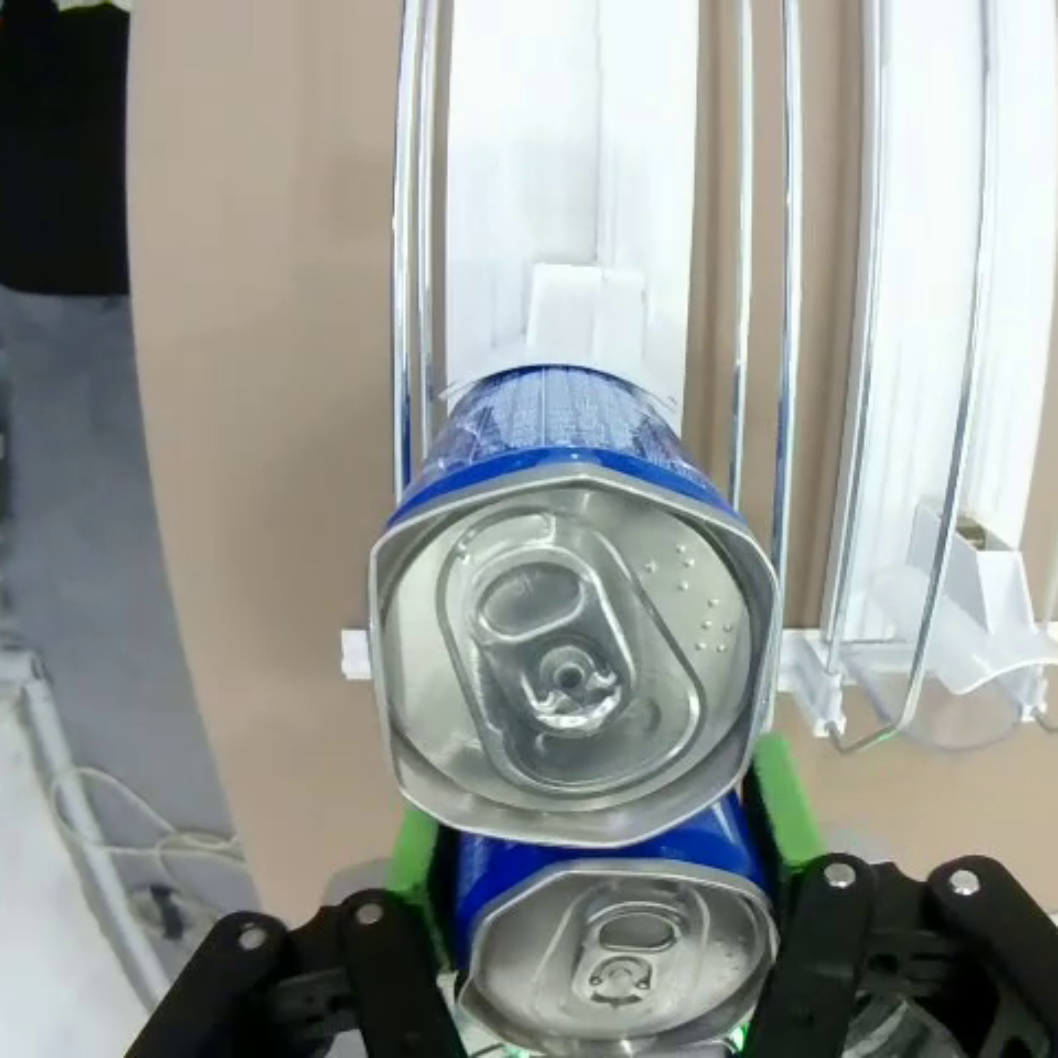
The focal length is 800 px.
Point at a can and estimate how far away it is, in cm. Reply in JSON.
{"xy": [578, 611], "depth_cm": 8.6}
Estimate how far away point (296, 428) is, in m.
0.22
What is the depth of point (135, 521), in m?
1.13
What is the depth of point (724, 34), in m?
0.18
